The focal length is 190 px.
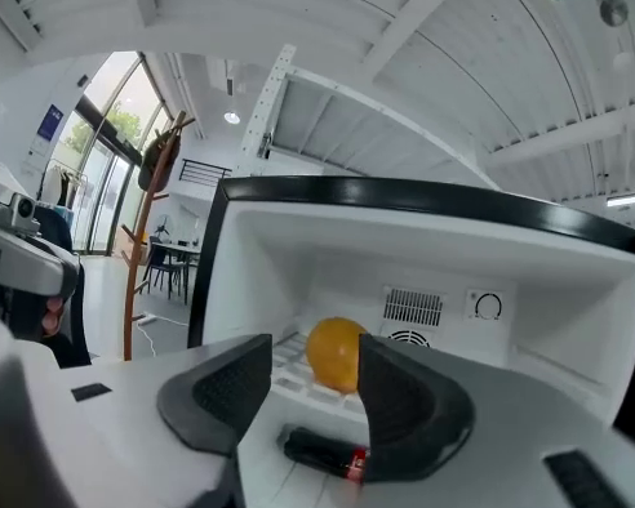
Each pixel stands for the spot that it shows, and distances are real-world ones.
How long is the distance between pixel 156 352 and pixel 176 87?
5.92 meters

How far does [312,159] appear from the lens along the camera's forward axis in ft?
3.89

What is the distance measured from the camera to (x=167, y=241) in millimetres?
4688

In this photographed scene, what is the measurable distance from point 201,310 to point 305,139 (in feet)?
3.53

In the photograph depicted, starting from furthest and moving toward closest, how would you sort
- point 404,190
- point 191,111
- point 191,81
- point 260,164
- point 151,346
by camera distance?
1. point 191,111
2. point 191,81
3. point 151,346
4. point 260,164
5. point 404,190

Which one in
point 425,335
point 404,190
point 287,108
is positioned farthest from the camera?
point 287,108

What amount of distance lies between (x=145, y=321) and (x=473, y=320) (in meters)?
2.37

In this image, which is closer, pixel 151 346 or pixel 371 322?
pixel 371 322

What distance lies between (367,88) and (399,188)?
5.910 feet

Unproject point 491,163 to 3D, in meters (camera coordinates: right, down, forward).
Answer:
(2.190, -1.093, 1.816)

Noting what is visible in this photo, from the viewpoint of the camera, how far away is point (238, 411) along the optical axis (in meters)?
0.07

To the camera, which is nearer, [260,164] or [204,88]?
[260,164]

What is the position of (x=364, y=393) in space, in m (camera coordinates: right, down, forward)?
(0.025, 0.076, 0.093)

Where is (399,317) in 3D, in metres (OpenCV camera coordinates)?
(0.129, 0.102, 0.292)

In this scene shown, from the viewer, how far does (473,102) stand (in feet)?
4.04

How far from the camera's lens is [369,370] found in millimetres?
89

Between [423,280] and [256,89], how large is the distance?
516.9 cm

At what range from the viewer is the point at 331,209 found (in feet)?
0.41

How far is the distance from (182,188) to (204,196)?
82.3 cm

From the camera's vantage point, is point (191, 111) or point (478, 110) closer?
point (478, 110)

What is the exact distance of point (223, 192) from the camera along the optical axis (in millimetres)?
155

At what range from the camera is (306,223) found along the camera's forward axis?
0.15 metres

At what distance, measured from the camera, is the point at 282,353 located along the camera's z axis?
9.16 inches
